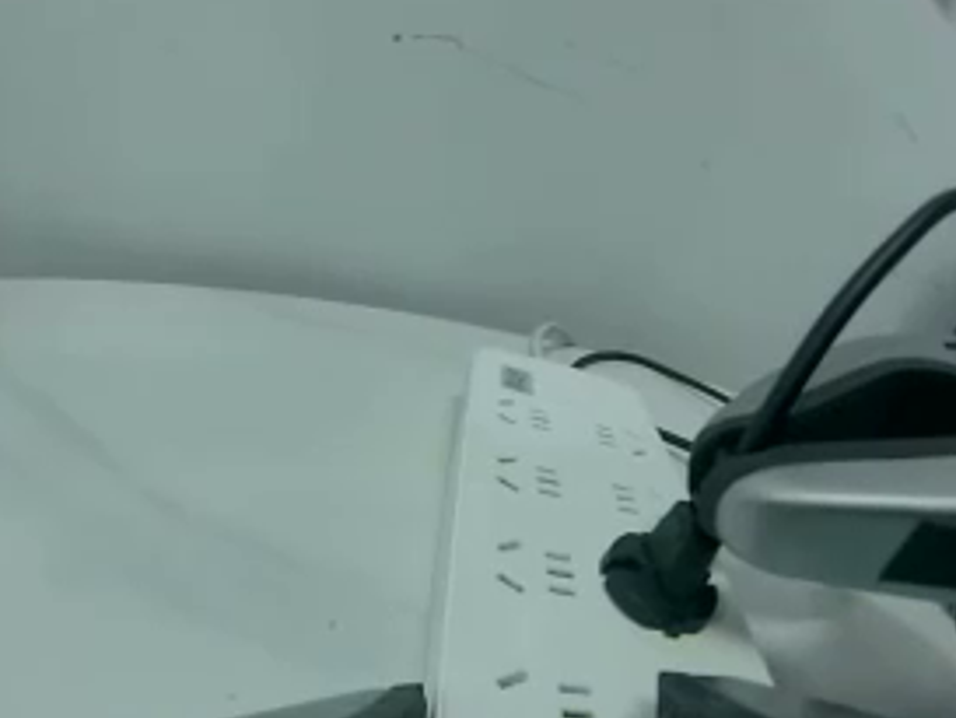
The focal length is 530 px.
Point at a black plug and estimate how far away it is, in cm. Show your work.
Position in the image: (656, 576)
Edge pixels: (640, 532), (697, 629)
Apparent size = √((697 − 640)² + (629 − 532)²) = 113 px
Real size ≈ 3.2 cm
Distance from the camera = focal length × real size / apparent size = 530 × 3.2 / 113 = 15.0 cm
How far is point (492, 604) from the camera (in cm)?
13.1
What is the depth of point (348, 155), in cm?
31.1
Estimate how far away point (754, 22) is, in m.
0.363
